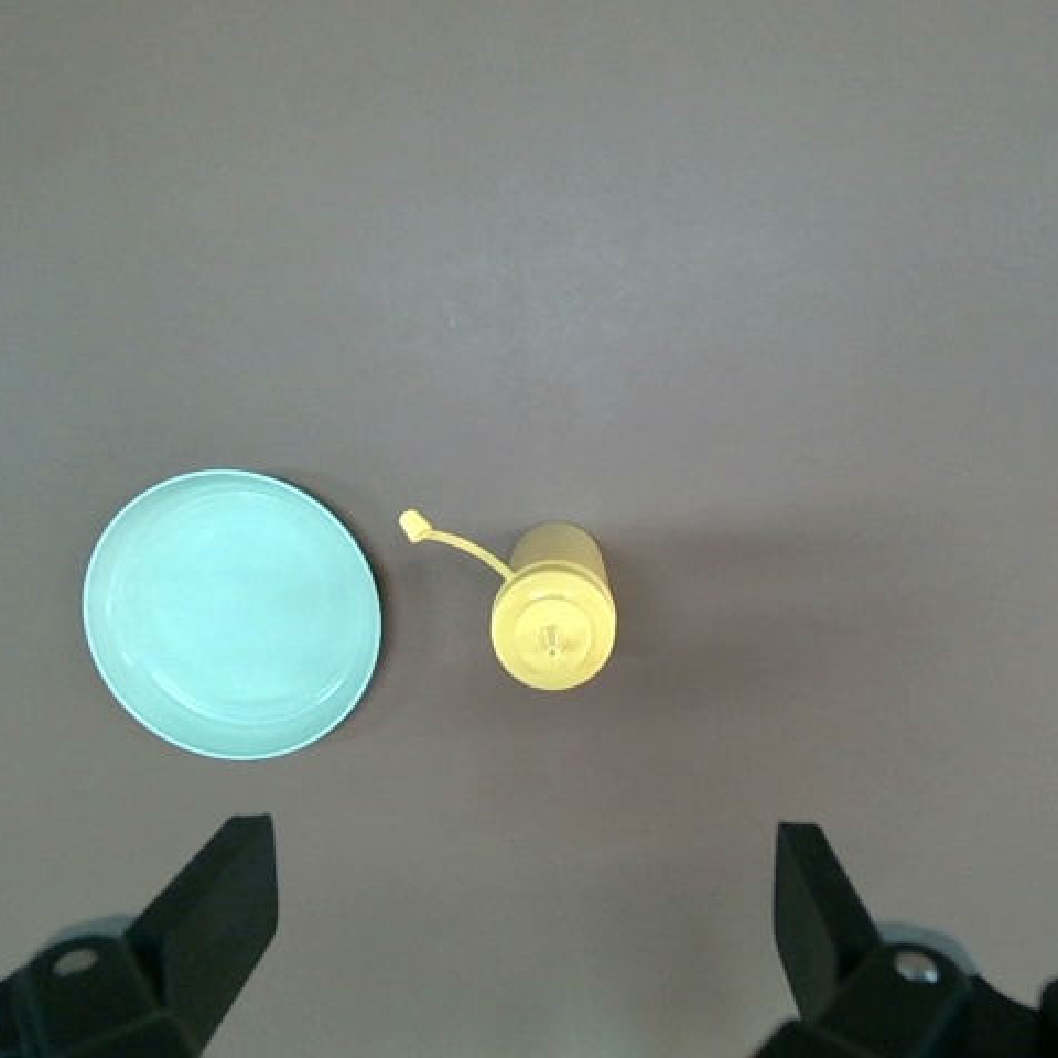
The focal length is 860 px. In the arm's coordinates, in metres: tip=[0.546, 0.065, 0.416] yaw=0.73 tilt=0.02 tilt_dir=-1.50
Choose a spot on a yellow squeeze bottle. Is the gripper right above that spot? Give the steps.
Yellow squeeze bottle: pixel (552, 607)
Spot straight below the gripper: (568, 587)
Gap right in the image ~ -0.007 m
Gap up in the image ~ -0.008 m
Image right, in the arm's axes = (cos(yaw), sin(yaw)) = (cos(0.73), sin(0.73)) = (0.745, 0.667)
Image up, in the arm's axes = (-sin(yaw), cos(yaw)) = (-0.667, 0.745)
Move = gap right * image right + gap up * image up = -0.007 * (0.745, 0.667) + (-0.008) * (-0.667, 0.745) = (0.000, -0.011) m
Goal = tip + move = (0.546, 0.065) + (0.000, -0.011) = (0.546, 0.054) m
Distance to move = sqrt(0.000**2 + (-0.011)**2) = 0.011 m
Lined up (within 0.02 m)? 0.011 < 0.02, so yes
